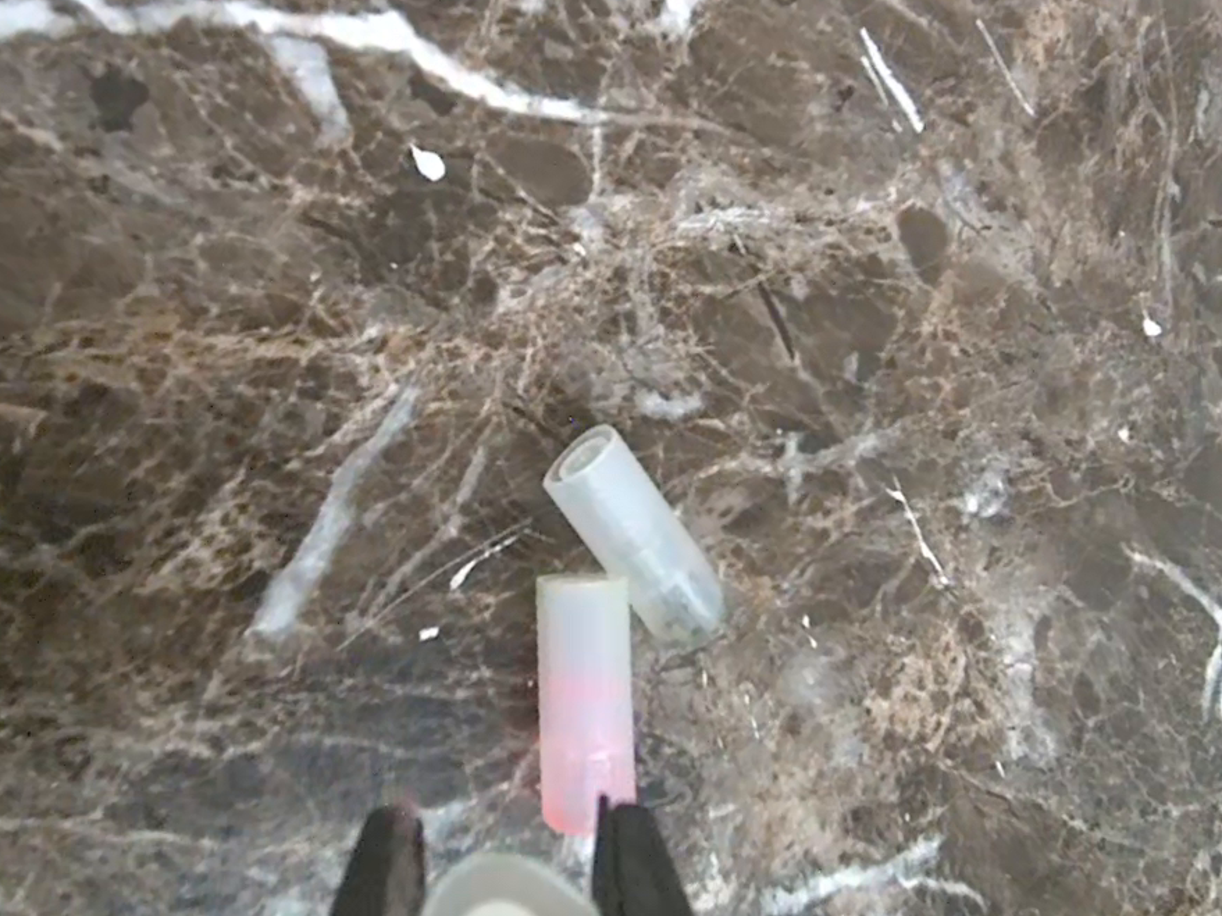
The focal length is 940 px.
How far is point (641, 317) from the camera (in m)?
0.176
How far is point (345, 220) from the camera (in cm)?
15.2
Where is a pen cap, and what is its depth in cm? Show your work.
Location: (613, 506)
Edge pixels: (570, 445), (708, 638)
Apparent span = √((708 − 570)² + (638 − 445)²) = 237 px
Actual span ≈ 3.8 cm
Depth = focal length × actual span ÷ apparent span = 940 × 3.8 ÷ 237 = 15.1 cm
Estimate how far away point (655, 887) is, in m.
0.075
